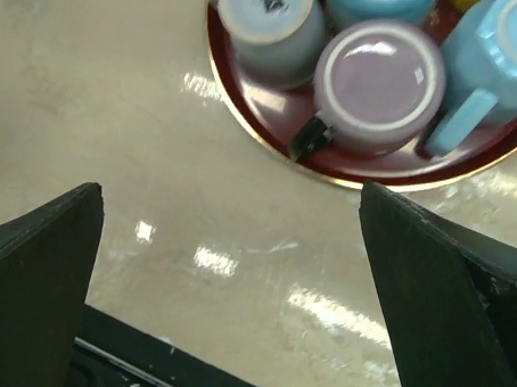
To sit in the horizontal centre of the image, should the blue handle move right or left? Left.
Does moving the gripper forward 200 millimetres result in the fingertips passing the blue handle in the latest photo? Yes.
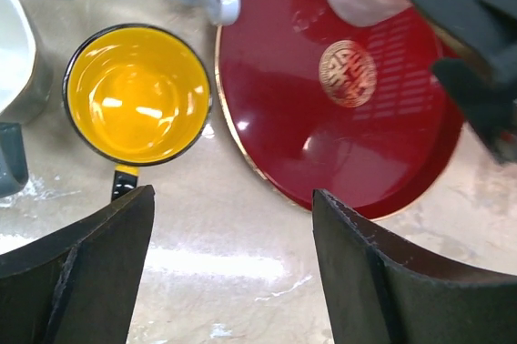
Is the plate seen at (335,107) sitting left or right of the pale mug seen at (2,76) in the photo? Right.
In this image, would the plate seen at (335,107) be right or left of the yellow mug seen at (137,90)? Right.
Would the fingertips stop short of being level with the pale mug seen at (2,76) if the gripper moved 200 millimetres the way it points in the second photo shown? No.
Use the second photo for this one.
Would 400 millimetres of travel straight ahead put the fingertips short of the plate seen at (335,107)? No.
